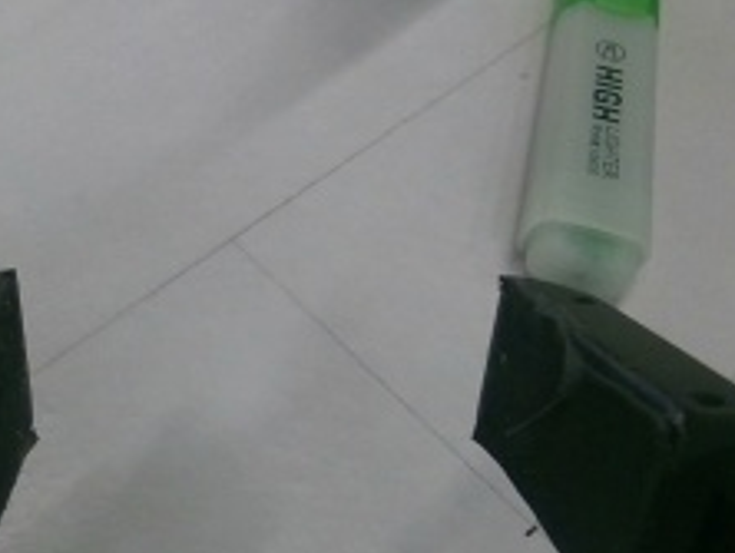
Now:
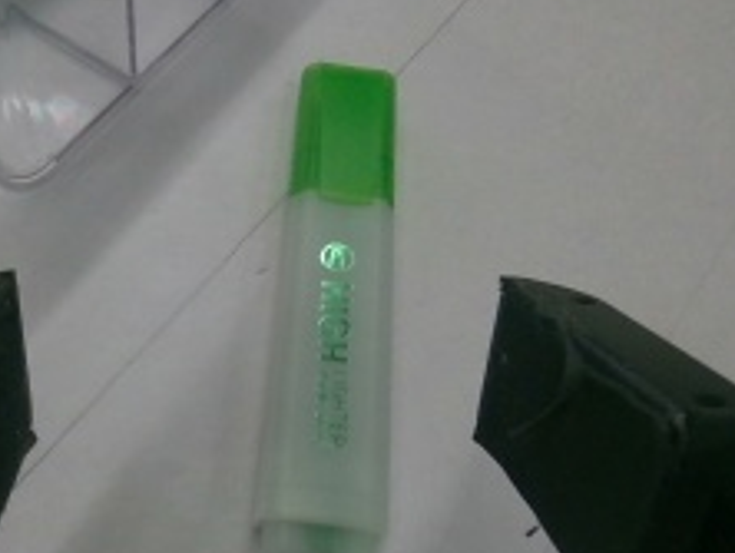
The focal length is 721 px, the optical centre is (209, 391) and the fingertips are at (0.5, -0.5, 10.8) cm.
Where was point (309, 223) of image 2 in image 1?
[582, 29]
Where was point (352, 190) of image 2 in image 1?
[626, 4]
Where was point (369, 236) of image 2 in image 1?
[639, 44]
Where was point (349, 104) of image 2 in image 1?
out of view
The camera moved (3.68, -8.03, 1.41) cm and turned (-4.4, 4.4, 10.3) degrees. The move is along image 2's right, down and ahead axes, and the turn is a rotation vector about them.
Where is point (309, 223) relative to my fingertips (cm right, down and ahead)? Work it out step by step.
Match in image 1: (582, 29)
Lens distortion: small
Without the rotation = (582, 29) rotated by (4.4, -4.4, -10.3) degrees = (454, -87)
Shift in y = -87 - 223 = -310 px
Pixels from centre = -87 - 391 = -478 px
Depth = (focal length * move down - pixels from centre * move ahead) / shift = (721 * (-8.03) - (-478) * 1.41) / (-310) = (-5789.63 - (-673.98)) / (-310) = -5115.65 / (-310) = 16.5 cm
Right of the camera = (x - centre x) * depth / focal length = (309 - 209) * 16.5 / 721 = 2.3 cm
Down from the camera = (y - centre y) * depth / focal length = (223 - 391) * 16.5 / 721 = -3.8 cm
Offset = (right, down, depth) - fingertips = (2.3, -3.8, 16.5) - (0.5, -0.5, 10.8) = (1.8, -3.3, 5.7) cm
Between the fingers? no
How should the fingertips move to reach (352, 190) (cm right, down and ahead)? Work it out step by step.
Match in image 1: (626, 4)
Lens distortion: small
Without the rotation = (626, 4) rotated by (4.4, -4.4, -10.3) degrees = (493, -120)
Shift in y = -120 - 190 = -310 px
Pixels from centre = -120 - 391 = -511 px
Depth = (focal length * move down - pixels from centre * move ahead) / shift = (721 * (-8.03) - (-511) * 1.41) / (-310) = (-5789.63 - (-720.51)) / (-310) = -5069.12 / (-310) = 16.4 cm
Right of the camera = (x - centre x) * depth / focal length = (352 - 209) * 16.4 / 721 = 3.3 cm
Down from the camera = (y - centre y) * depth / focal length = (190 - 391) * 16.4 / 721 = -4.6 cm
Offset = (right, down, depth) - fingertips = (3.3, -4.6, 16.4) - (0.5, -0.5, 10.8) = (2.8, -4.1, 5.6) cm
Between the fingers? no
